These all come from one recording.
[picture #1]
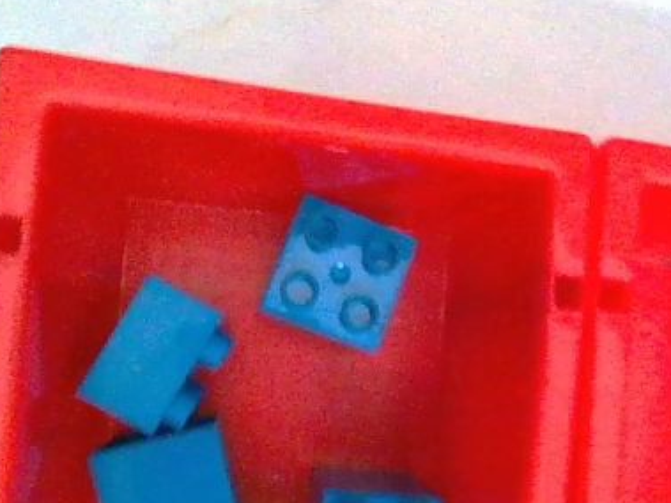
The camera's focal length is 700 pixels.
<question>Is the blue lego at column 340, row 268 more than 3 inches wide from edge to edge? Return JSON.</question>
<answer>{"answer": false}</answer>
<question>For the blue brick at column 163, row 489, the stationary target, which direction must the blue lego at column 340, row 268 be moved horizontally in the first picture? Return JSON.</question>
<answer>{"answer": "left"}</answer>
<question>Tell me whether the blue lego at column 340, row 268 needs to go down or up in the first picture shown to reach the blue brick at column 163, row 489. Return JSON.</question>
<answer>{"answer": "down"}</answer>
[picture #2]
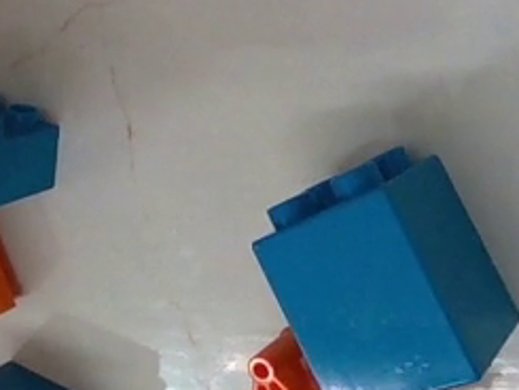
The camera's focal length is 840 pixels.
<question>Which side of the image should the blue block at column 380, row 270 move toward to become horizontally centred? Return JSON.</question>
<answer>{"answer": "left"}</answer>
